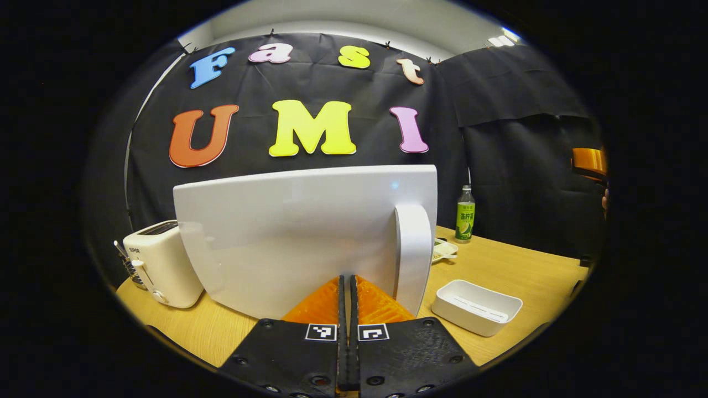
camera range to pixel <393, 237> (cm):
14
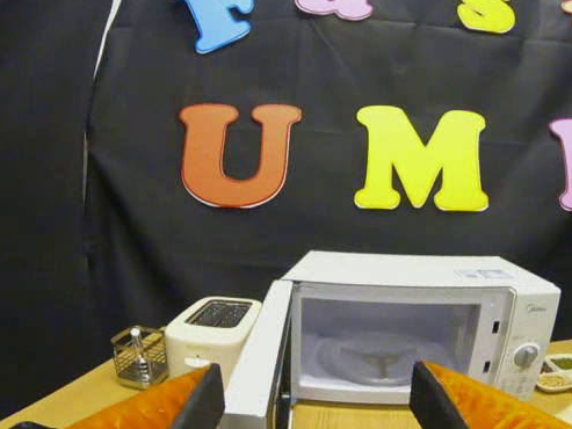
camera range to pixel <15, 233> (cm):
74
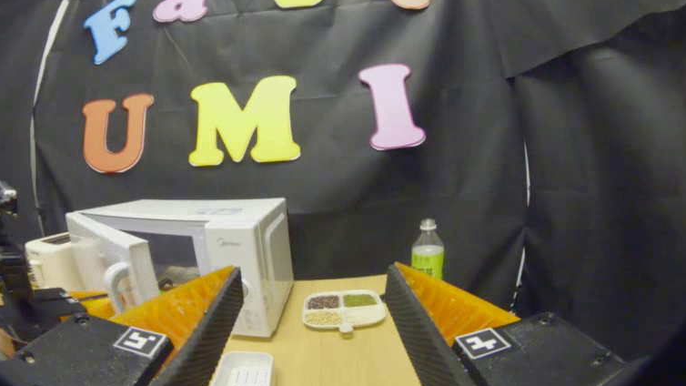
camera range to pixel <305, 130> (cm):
85
